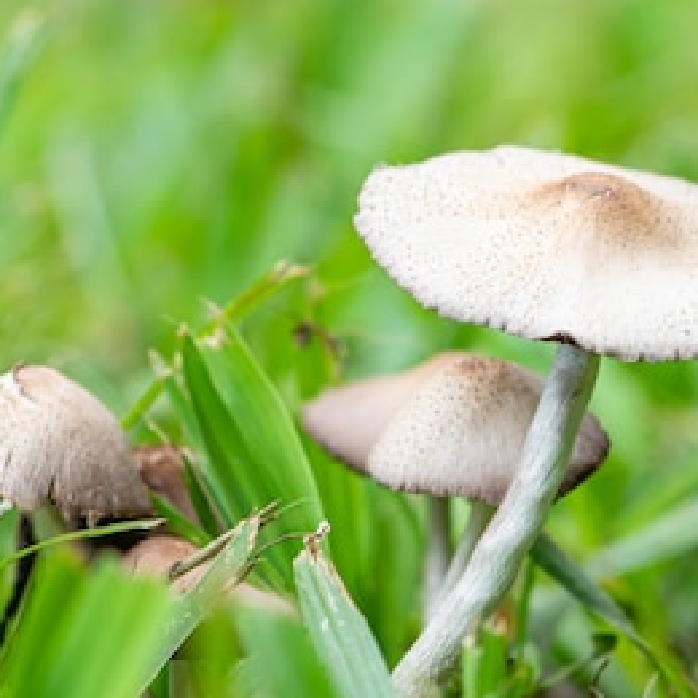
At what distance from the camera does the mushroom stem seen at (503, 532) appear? 25.3 centimeters
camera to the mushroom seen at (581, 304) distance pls 23.6 centimeters
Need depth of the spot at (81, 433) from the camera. 25.3 centimeters
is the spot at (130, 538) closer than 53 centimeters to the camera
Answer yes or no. yes
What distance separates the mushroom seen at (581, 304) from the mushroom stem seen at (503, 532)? 2.8 centimeters
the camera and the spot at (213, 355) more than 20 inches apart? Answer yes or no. no
